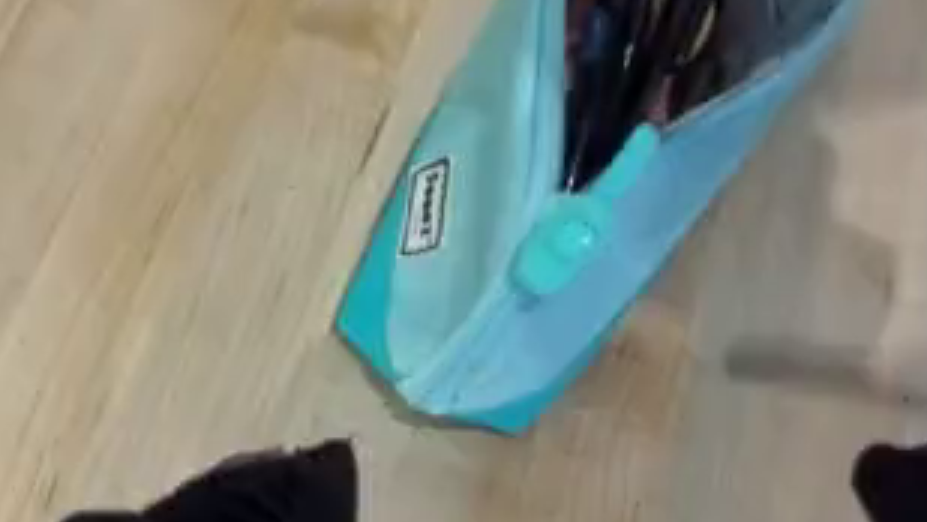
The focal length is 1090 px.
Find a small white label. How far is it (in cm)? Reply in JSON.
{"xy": [427, 193], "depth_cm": 36.1}
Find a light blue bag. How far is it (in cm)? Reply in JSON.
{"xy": [508, 262], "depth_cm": 30.6}
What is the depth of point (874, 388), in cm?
41.5
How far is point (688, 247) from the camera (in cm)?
42.1
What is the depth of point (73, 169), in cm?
38.7
